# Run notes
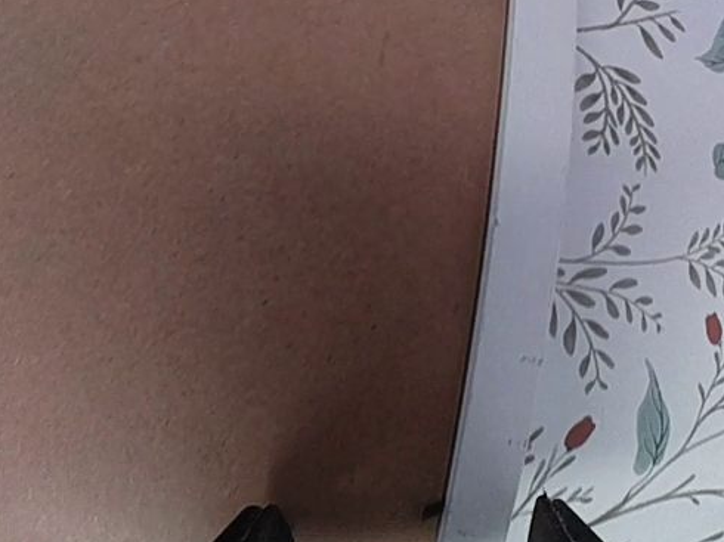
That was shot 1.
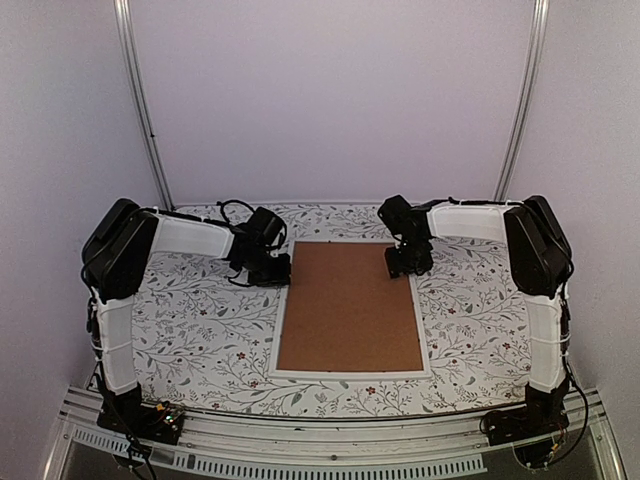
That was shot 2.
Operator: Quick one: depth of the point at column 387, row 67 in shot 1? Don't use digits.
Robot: Ten centimetres.
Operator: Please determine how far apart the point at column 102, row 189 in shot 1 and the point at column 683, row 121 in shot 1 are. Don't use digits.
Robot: Fifteen centimetres.
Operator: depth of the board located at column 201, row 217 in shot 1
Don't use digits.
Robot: Ten centimetres.
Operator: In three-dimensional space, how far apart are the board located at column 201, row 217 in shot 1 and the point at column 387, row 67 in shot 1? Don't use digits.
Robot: Five centimetres.
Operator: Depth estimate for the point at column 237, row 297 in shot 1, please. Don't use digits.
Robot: Ten centimetres.
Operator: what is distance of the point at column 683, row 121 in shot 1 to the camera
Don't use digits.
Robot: Eleven centimetres.
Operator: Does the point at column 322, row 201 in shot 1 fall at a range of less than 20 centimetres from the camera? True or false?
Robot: True.
